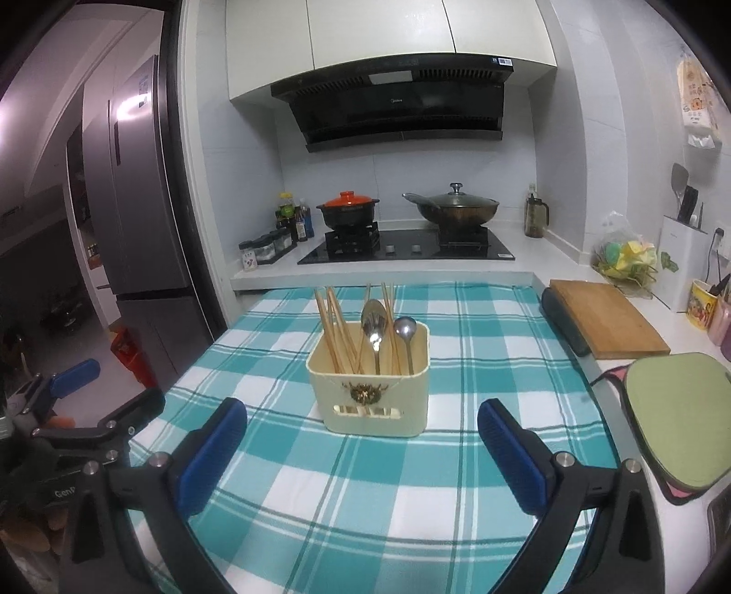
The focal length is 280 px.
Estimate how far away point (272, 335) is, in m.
0.683
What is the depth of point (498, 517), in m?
0.242
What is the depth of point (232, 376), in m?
0.549
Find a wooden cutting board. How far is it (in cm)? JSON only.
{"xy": [597, 304], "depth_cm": 46.6}
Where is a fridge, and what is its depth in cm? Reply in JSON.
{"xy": [135, 194], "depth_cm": 81.2}
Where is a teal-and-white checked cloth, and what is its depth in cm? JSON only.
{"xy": [310, 508], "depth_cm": 29.3}
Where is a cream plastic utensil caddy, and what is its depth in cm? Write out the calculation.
Location: (382, 405)
Opposite edges: (310, 381), (428, 379)
Apparent size = √((428 - 310)² + (381 - 379)²) = 118 px
Actual size ≈ 15.2 cm
Distance from the camera = focal length × actual size / apparent size = 280 × 15.2 / 118 = 36.1 cm
